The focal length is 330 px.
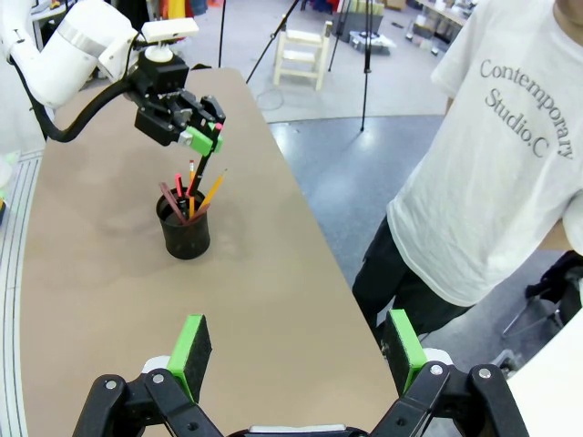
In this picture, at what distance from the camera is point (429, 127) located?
2724 mm

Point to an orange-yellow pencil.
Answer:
(211, 190)

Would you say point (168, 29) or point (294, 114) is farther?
point (294, 114)

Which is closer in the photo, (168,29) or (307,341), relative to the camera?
(168,29)

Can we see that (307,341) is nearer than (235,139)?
Yes

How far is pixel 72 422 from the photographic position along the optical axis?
0.353 metres

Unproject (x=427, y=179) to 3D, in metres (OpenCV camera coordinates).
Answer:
(0.288, -0.101, 0.653)

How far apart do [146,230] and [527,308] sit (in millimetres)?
2169

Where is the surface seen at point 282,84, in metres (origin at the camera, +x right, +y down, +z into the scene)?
(-0.073, -1.282, 2.765)

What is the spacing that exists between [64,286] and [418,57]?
15.593 ft

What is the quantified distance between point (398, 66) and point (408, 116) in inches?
49.70

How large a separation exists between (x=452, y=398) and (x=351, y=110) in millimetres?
2809

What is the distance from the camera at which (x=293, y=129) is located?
2364 millimetres

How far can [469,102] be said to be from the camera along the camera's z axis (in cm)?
50.1

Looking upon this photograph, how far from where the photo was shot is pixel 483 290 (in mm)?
638

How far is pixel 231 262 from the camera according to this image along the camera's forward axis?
56.7cm

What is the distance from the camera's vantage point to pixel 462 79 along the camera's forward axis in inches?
21.21

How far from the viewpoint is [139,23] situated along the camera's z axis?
1505 millimetres
